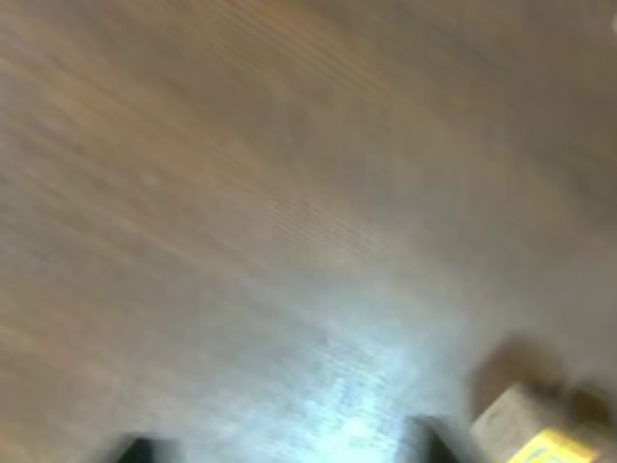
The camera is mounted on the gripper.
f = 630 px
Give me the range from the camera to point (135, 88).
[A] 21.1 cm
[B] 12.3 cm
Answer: A
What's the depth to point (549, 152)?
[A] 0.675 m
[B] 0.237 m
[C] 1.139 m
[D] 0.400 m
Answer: B
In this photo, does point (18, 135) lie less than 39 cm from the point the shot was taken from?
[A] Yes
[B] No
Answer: A
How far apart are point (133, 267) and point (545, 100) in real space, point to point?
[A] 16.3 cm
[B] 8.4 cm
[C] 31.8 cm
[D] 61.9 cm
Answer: A
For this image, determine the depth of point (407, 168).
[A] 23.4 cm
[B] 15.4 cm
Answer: A
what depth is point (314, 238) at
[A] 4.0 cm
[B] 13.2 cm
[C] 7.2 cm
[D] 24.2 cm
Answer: D
